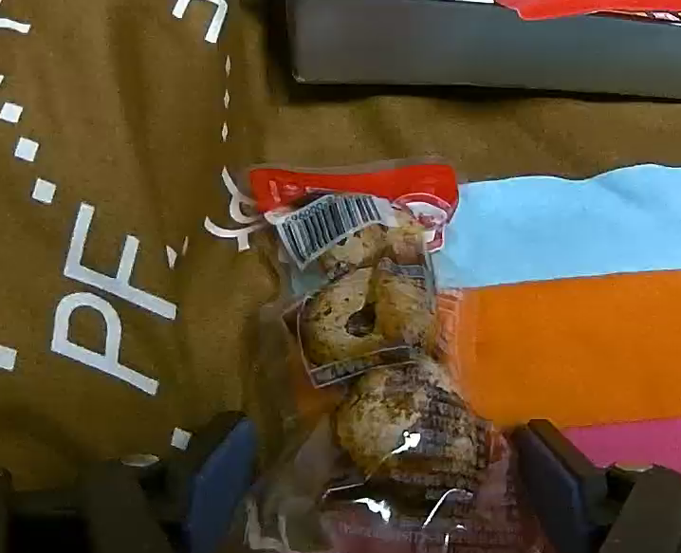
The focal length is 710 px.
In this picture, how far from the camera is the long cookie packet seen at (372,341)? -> 14.2 centimetres
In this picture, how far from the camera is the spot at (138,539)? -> 8.0 centimetres
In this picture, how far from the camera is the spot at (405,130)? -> 21.9 centimetres
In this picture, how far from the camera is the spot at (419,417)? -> 12.9 centimetres
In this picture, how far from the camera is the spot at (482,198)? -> 20.3 centimetres
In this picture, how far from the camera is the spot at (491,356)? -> 16.5 centimetres
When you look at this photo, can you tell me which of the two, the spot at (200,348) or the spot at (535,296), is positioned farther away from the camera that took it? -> the spot at (535,296)
